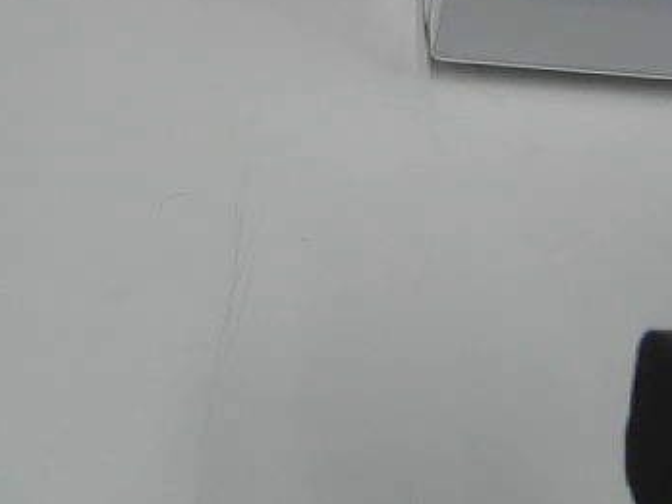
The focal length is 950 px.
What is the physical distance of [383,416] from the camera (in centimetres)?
41.1

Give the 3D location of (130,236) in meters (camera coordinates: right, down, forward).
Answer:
(-0.100, -0.007, 0.461)

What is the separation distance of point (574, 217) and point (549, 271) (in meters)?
0.039

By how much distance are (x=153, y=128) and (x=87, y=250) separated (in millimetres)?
87

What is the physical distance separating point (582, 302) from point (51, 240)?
9.98 inches

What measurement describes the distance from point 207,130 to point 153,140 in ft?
0.096

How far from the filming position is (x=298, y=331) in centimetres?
43.4

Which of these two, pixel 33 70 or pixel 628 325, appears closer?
pixel 628 325

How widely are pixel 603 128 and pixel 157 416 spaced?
28.8 cm

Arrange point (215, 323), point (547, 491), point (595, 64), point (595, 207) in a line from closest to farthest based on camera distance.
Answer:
point (547, 491)
point (215, 323)
point (595, 207)
point (595, 64)

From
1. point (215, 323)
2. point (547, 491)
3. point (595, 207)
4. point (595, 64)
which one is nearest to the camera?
point (547, 491)

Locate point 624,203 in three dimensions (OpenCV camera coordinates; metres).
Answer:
(0.147, -0.025, 0.494)

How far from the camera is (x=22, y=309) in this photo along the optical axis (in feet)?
1.414

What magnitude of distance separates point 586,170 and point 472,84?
0.084 m

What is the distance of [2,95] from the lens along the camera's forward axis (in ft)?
1.691

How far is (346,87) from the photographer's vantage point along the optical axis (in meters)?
0.537

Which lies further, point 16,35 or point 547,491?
point 16,35

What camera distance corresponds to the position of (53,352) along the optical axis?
418mm

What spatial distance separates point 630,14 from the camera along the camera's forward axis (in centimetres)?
49.9

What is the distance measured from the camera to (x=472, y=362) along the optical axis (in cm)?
43.0

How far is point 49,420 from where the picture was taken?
399 millimetres

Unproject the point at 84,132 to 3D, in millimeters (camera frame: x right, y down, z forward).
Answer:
(-135, -64, 503)
